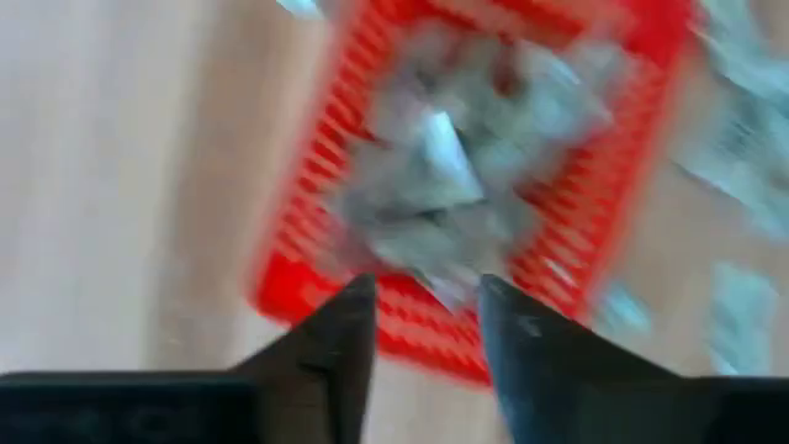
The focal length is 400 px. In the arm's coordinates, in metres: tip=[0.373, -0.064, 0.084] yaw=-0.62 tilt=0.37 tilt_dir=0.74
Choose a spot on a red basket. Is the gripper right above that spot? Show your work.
Red basket: at (432, 347)
Spot straight below the gripper: (410, 273)
Gap right in the picture ≈ 0.007 m
Gap up in the picture ≈ -0.027 m
Picture right, in the arm's axes = (cos(yaw), sin(yaw)) = (cos(-0.62), sin(-0.62)) = (0.814, -0.581)
Picture up, in the arm's axes = (-sin(yaw), cos(yaw)) = (0.581, 0.814)
Move = gap right × picture right + gap up × picture up = 0.007 × (0.814, -0.581) + (-0.027) × (0.581, 0.814) = (-0.010, -0.026) m
New position = tip + move = (0.373, -0.064) + (-0.010, -0.026) = (0.363, -0.090) m
Distance to move = √((-0.010)² + (-0.026)²) = 0.028 m
Lined up (within 0.02 m)? 0.028 ≥ 0.02, so no
